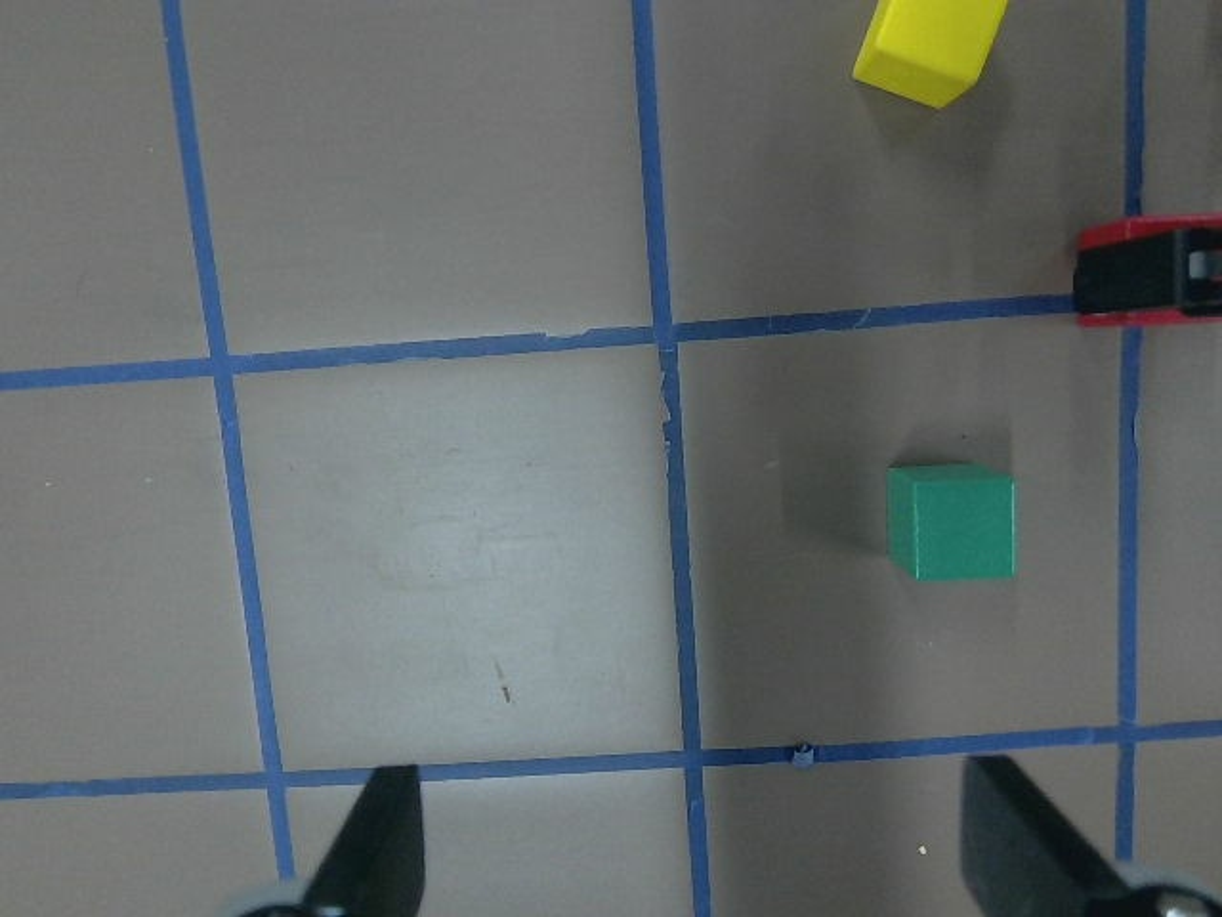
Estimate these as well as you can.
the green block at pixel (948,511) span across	6.1 cm
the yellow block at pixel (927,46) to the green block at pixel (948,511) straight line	21.4 cm
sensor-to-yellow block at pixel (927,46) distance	39.5 cm
